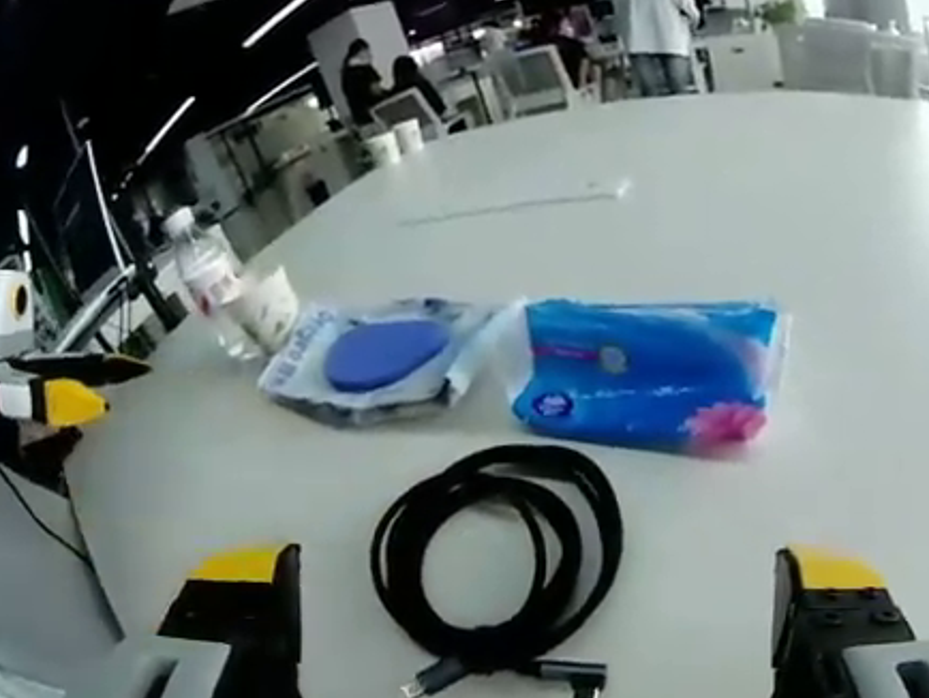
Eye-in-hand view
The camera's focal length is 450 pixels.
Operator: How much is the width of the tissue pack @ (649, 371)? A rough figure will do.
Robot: about 7 cm
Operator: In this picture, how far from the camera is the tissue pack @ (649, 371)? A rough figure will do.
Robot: about 23 cm
